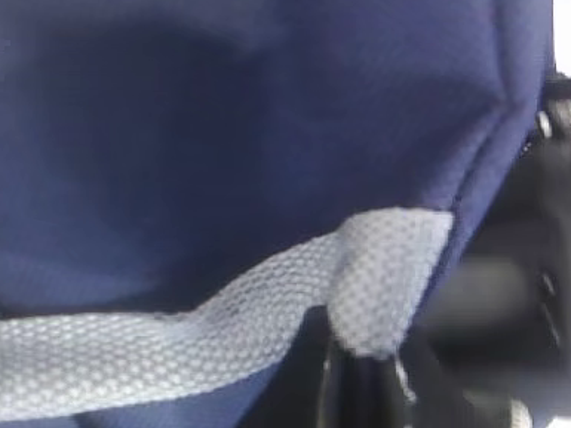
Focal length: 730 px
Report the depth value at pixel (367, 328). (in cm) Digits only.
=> 10.4
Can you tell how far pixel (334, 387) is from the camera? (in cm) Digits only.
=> 9.4
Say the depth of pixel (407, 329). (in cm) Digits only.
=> 10.5
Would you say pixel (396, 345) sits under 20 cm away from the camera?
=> yes
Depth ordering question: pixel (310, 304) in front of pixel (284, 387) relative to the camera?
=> no
